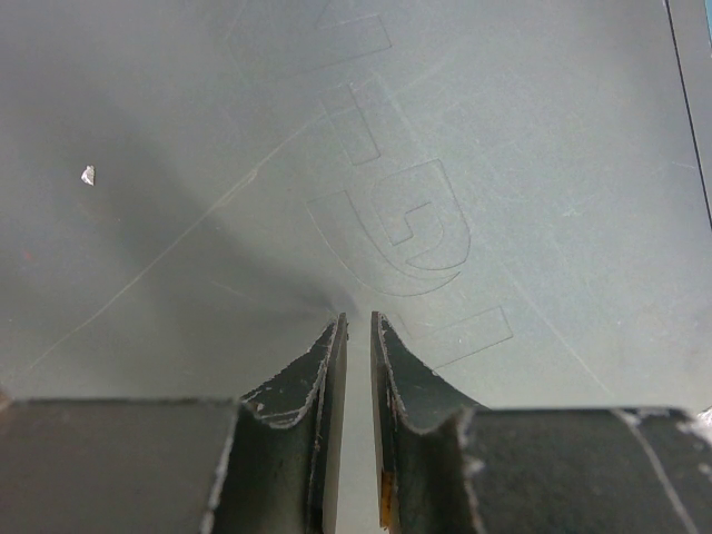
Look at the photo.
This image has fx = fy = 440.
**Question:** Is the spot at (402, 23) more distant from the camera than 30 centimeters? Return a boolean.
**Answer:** False

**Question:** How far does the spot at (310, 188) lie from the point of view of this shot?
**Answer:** Approx. 15.2 centimeters.

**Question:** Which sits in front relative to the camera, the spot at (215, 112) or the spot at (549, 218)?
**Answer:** The spot at (215, 112).

